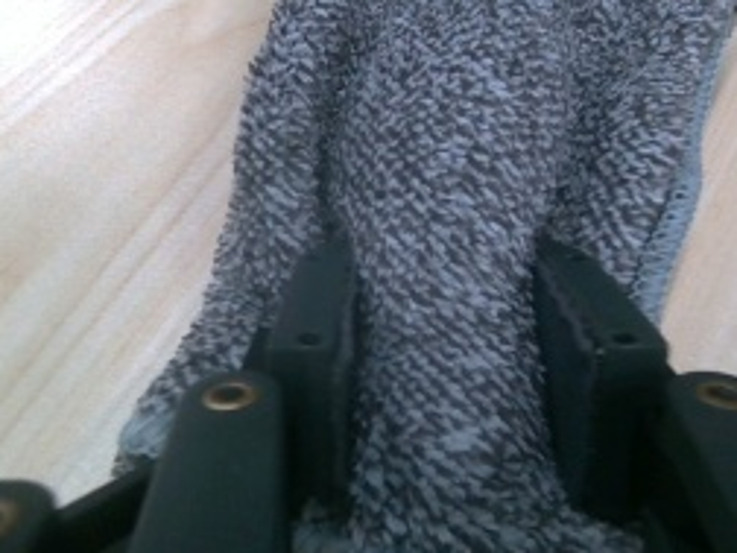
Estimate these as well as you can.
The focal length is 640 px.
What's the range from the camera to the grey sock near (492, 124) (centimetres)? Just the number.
9.0
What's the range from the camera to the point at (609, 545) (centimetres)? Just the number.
7.4
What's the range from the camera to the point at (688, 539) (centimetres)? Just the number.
6.5
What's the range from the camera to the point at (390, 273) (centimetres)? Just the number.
8.7
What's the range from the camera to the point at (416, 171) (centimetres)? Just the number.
8.9
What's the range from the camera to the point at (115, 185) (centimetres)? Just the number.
12.9
